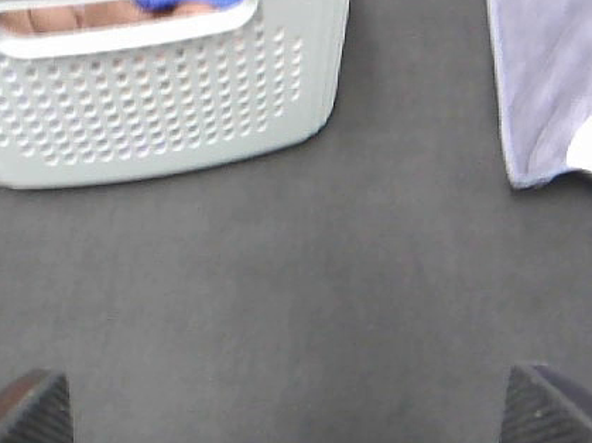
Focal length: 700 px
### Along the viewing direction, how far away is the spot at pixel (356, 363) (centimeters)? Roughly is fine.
38 cm

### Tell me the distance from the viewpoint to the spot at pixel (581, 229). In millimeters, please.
425 mm

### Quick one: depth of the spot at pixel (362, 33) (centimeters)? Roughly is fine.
51 cm

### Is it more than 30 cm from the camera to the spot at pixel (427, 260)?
Yes

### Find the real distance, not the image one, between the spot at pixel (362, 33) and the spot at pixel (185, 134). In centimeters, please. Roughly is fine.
18 cm

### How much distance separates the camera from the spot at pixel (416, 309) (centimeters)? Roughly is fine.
40 cm

